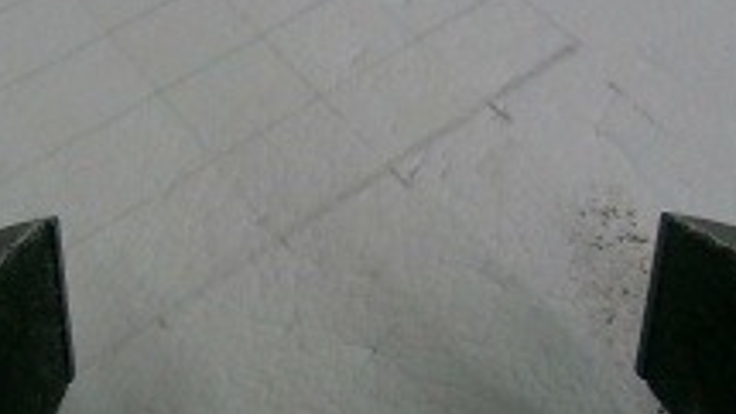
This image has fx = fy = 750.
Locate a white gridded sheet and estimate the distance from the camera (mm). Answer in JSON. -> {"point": [237, 76], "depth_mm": 142}
